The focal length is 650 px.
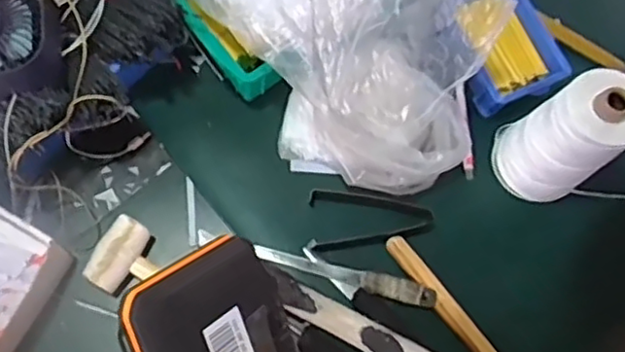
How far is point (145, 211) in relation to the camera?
738mm

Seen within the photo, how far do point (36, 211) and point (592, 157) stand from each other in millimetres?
592

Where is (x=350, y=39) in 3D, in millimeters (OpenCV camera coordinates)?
(29, -115, 561)

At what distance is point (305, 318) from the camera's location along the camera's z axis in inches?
27.17

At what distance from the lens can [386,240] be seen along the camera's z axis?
2.442 ft

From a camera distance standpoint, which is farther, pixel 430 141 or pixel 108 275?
pixel 430 141

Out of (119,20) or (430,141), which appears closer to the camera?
(119,20)

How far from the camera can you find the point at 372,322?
690 mm

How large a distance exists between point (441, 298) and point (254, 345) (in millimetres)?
477

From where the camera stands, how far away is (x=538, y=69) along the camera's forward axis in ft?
2.65

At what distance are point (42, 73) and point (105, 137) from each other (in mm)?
128

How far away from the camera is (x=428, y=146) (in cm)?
77.6

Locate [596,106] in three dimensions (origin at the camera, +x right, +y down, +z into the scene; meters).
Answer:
(0.260, -0.064, 0.650)

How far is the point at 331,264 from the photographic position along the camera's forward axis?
0.73m

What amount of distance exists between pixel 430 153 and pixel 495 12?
162 mm

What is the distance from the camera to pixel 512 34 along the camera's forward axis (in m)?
0.81

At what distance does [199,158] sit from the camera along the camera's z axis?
29.83 inches

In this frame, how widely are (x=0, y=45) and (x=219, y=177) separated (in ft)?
0.91

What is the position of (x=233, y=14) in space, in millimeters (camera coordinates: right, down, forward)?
(-83, -165, 664)

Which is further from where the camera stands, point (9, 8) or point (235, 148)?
point (235, 148)

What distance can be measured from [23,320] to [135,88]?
0.983ft
